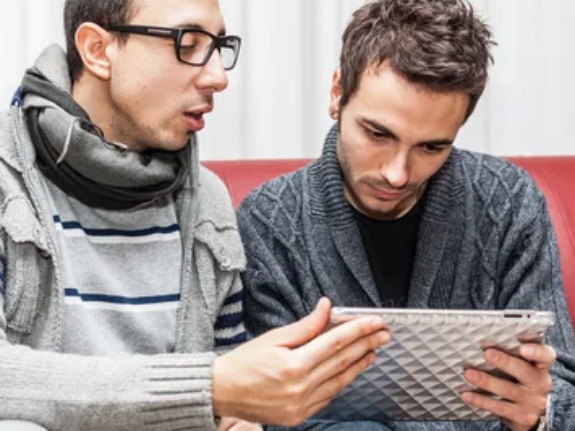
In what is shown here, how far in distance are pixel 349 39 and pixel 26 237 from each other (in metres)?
0.57

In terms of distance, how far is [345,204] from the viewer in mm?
1806

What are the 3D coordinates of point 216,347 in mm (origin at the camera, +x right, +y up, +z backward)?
(-102, -189, -1744)

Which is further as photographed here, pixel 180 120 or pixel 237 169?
pixel 237 169

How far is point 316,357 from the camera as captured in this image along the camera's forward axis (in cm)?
134

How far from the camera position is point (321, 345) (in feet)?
4.39

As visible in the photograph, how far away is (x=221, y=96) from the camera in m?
2.47

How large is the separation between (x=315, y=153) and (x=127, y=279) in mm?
954

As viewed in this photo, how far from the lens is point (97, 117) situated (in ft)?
5.70

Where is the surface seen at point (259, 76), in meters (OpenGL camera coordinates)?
(-0.06, 0.28, -2.49)

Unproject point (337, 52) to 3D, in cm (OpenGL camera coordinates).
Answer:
(10, 34, -253)

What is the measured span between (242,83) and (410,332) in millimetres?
1149

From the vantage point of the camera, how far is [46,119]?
1.62 meters

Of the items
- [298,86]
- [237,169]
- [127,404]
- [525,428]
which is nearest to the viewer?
[127,404]

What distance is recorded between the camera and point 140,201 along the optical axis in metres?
1.67

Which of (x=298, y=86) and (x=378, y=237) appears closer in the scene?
(x=378, y=237)

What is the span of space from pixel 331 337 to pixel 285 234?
486mm

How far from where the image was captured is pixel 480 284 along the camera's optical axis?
6.00 ft

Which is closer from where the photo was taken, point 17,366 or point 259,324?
point 17,366

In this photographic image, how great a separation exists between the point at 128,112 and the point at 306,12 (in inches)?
35.7

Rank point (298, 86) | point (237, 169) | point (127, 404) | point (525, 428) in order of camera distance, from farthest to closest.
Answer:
1. point (298, 86)
2. point (237, 169)
3. point (525, 428)
4. point (127, 404)

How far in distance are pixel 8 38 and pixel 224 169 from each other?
53 centimetres

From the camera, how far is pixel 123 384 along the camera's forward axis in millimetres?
1343
